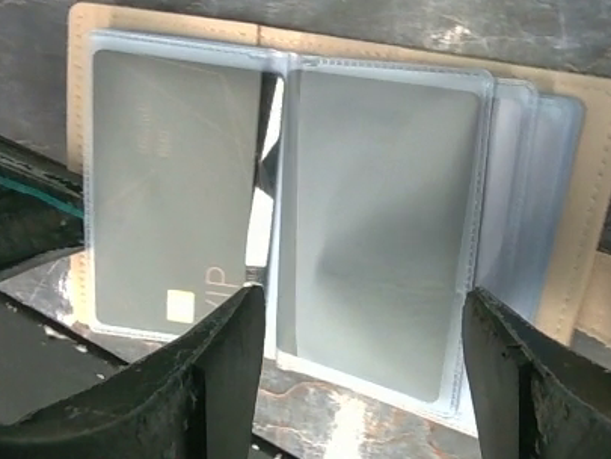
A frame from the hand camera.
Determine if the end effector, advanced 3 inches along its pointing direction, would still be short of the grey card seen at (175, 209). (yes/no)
no
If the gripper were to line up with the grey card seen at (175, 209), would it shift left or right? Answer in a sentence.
To grasp the grey card seen at (175, 209), the jaws have to slide left.
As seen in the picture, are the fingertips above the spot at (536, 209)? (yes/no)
No.
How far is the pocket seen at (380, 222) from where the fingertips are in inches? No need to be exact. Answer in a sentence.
The pocket seen at (380, 222) sits 1 inch from the gripper's fingertips.
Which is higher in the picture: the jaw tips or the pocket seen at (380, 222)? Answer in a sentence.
In the picture, the pocket seen at (380, 222) appears higher than the jaw tips.
